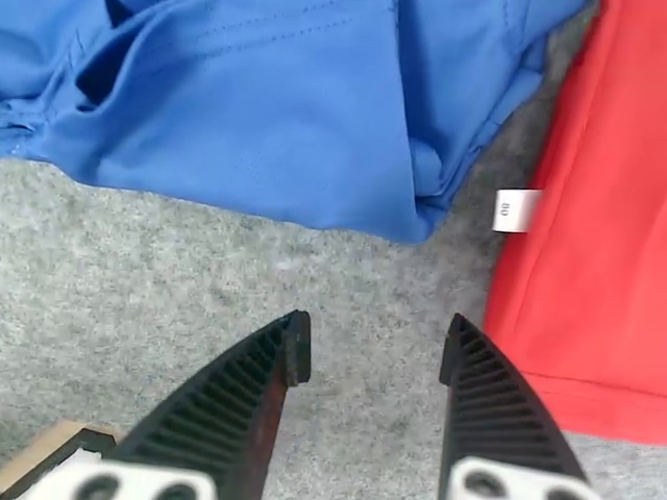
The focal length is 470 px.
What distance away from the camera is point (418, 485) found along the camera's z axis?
225 mm

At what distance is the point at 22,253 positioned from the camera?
0.18 metres

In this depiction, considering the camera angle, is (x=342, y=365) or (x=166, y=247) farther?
(x=342, y=365)

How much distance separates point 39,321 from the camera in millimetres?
186

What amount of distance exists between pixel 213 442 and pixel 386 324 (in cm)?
11.8

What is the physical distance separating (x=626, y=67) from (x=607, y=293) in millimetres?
76

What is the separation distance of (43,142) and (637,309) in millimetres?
205

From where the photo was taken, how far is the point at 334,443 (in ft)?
0.70

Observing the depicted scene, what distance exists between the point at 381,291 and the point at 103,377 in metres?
0.12

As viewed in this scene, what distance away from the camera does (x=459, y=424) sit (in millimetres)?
90

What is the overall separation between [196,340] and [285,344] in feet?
0.29

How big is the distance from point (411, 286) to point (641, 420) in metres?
0.10

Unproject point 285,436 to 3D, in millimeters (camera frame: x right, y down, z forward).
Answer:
(-26, 83, 210)

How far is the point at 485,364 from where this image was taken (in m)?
0.11

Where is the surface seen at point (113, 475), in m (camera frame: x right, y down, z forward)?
(-0.035, 0.034, 0.072)

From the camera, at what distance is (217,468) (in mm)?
80

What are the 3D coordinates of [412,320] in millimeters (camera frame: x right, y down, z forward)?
(29, 29, 195)

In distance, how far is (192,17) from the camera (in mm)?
136

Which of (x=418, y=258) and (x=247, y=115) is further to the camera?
(x=418, y=258)

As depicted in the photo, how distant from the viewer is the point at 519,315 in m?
0.16
